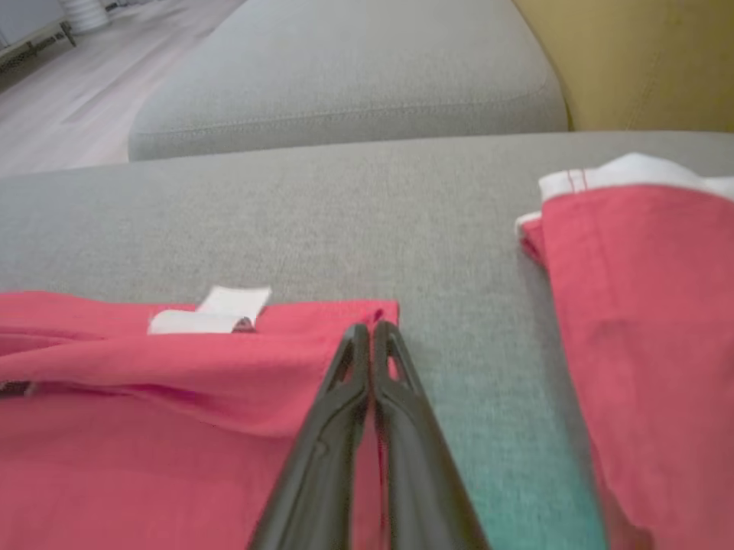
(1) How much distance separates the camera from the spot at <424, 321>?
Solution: approximately 6.3 inches
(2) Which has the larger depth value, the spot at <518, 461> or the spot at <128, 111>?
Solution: the spot at <128, 111>
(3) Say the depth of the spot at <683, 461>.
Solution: approximately 3.4 inches
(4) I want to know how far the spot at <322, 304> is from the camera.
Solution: approximately 5.9 inches
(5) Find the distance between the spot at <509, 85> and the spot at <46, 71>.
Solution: approximately 107.7 inches
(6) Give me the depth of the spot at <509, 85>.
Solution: approximately 16.3 inches
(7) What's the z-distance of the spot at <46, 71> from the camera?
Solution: approximately 83.0 inches
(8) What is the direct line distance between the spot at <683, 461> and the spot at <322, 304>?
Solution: approximately 4.7 inches
